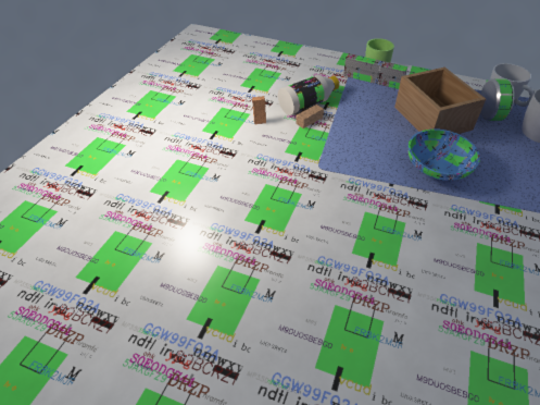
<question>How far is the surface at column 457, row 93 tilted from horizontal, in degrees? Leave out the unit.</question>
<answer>90</answer>
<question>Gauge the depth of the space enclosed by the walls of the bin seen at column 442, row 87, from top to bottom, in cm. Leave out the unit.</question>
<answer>6.8</answer>
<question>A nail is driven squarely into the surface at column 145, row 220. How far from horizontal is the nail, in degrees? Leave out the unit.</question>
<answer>90</answer>
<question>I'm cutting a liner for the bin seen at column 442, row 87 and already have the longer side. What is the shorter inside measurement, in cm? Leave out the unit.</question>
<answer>9.3</answer>
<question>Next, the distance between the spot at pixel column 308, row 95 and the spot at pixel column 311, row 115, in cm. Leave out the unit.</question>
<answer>4.7</answer>
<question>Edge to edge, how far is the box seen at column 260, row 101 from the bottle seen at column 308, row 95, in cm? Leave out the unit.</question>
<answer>4.8</answer>
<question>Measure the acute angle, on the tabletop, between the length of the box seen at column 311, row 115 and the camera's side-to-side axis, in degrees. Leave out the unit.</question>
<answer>40</answer>
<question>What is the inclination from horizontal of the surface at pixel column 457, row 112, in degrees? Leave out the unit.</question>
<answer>89</answer>
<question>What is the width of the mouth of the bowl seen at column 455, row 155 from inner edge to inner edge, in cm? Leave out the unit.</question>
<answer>12.0</answer>
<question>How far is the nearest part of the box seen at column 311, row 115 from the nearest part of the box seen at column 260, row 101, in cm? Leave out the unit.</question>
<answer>6.2</answer>
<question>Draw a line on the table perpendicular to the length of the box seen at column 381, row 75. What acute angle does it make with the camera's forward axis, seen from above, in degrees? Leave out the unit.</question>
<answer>27</answer>
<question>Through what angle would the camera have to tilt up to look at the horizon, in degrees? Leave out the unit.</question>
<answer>48</answer>
